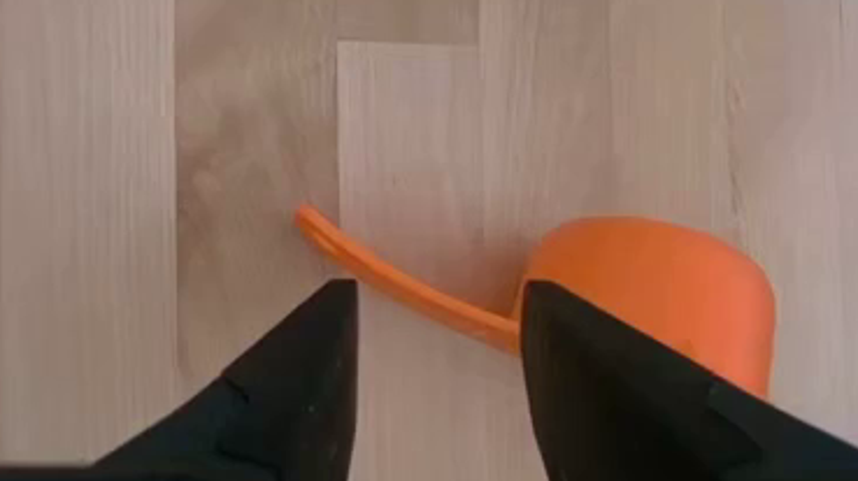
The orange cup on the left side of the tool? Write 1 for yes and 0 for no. 0
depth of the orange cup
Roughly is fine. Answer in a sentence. The camera is 19 centimeters from the orange cup.
